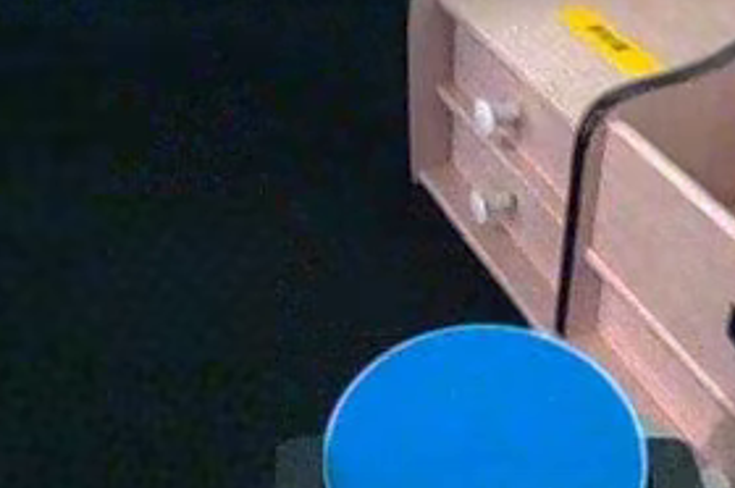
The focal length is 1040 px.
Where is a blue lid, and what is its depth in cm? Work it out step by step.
Position in the image: (486, 455)
Opposite edges: (326, 463), (644, 463)
Span in the image = 644 - 326 = 318 px
True span ≈ 4.5 cm
Distance = focal length * true span / span in the image = 1040 * 4.5 / 318 = 14.7 cm
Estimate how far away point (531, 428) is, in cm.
15.0
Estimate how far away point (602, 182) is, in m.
0.302
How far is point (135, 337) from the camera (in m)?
0.345
